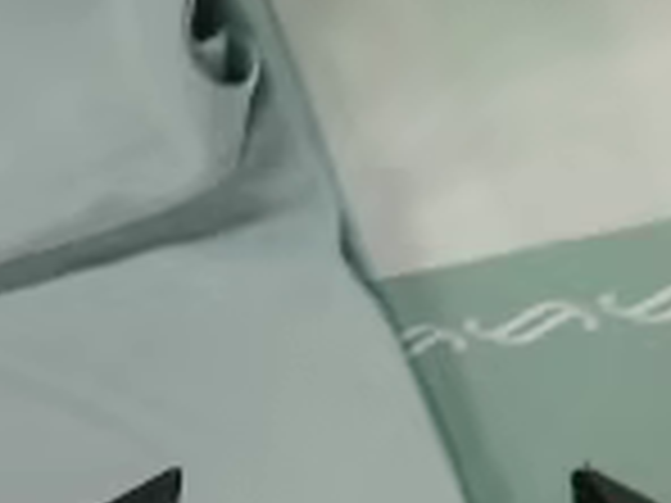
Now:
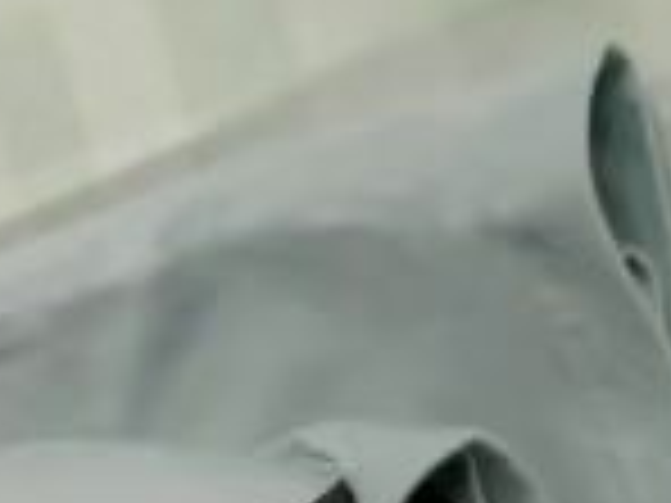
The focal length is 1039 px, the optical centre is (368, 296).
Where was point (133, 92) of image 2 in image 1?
out of view
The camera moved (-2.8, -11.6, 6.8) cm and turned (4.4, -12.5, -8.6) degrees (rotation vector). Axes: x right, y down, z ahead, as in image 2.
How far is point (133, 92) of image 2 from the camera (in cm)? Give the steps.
In image 1: out of view, so can't triangulate
Estimated depth ~ 27.7 cm
